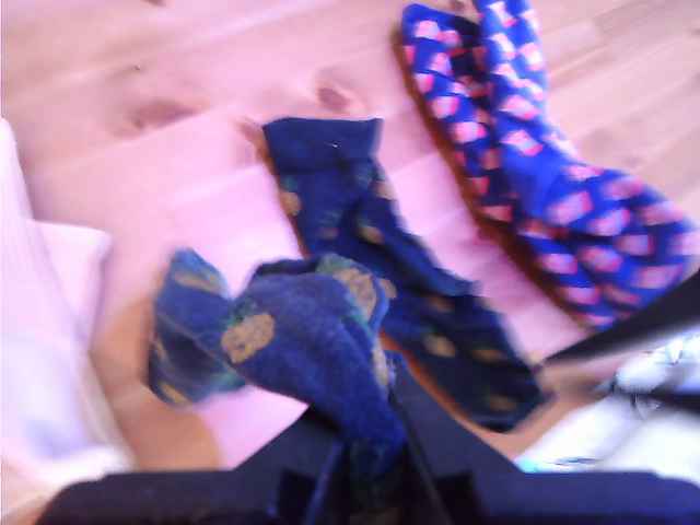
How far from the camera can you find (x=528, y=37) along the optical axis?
37.1 cm

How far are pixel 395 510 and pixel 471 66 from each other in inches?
13.57

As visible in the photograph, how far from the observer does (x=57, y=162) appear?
0.951 feet

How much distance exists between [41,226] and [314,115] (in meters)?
0.186

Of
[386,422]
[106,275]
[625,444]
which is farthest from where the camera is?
[625,444]

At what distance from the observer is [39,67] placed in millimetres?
297

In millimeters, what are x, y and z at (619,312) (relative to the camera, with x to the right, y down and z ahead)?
(188, 31, 358)

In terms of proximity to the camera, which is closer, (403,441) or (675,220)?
(403,441)

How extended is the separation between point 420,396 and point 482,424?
25.3cm

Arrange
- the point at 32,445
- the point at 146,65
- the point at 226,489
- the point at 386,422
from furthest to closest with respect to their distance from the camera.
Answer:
the point at 146,65
the point at 32,445
the point at 386,422
the point at 226,489

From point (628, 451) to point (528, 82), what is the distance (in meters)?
0.288

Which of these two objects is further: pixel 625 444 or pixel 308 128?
pixel 625 444

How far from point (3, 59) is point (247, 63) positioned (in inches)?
5.69

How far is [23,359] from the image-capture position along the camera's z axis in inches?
9.81

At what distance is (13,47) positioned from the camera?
0.294 metres

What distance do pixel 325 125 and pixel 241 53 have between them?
0.082 meters

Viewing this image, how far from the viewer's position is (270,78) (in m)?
0.349

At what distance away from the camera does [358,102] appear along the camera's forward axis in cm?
37.0

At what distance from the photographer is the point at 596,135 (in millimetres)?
452

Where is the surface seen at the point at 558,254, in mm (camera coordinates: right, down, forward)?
(143, -10, 354)

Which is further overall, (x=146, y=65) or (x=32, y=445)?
(x=146, y=65)

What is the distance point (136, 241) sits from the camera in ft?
0.970

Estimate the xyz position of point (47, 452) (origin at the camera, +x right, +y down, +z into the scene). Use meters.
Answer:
(-0.137, 0.081, 0.220)
